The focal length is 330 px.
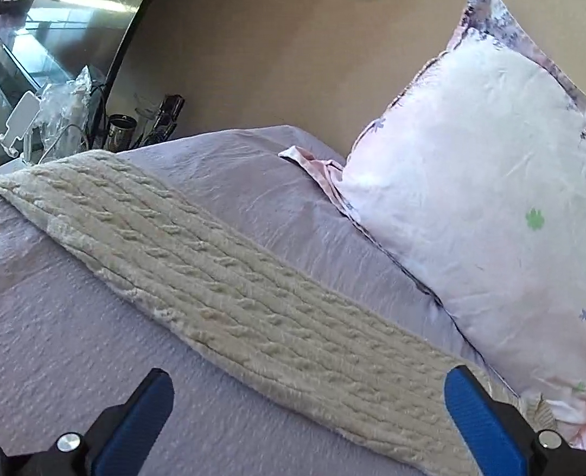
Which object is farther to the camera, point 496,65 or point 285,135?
point 285,135

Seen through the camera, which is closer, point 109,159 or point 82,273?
point 82,273

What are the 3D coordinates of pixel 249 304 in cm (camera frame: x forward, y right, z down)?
(18.4, -2.5, 3.7)

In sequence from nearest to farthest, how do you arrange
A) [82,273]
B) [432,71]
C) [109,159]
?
[82,273]
[109,159]
[432,71]

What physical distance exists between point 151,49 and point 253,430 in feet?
2.238

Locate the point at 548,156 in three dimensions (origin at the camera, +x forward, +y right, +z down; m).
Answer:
(0.244, 0.242, -0.088)

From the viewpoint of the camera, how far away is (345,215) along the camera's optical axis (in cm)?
32.1

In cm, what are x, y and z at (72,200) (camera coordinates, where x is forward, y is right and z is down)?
(16.1, -12.7, -2.6)

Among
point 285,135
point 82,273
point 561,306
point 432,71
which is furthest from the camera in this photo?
point 285,135

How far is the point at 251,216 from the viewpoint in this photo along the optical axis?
24.3 centimetres

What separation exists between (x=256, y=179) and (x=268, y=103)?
30.1 cm

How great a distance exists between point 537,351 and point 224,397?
312 millimetres

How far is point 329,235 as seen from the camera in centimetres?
28.5

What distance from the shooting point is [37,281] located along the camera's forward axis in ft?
0.404

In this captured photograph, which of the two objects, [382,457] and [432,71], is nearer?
[382,457]

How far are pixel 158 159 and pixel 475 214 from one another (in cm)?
26.1

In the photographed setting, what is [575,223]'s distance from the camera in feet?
0.781

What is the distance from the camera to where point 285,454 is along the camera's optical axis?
13.0cm

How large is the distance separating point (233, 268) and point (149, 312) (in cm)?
6.2

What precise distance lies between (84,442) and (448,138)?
321 mm

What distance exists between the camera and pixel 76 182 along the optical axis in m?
0.170

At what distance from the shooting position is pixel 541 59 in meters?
0.272

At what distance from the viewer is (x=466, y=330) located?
0.943 ft
